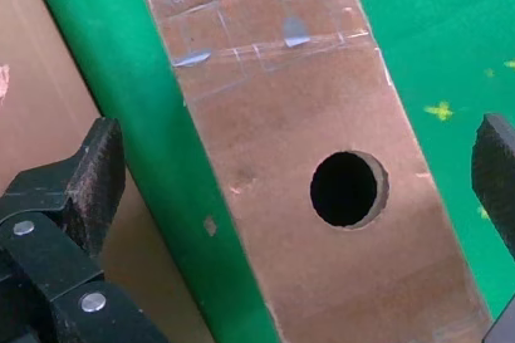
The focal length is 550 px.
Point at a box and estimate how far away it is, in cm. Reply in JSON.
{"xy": [294, 137], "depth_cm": 14.9}
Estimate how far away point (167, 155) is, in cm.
38.0
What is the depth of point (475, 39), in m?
0.390
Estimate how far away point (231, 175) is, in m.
0.148
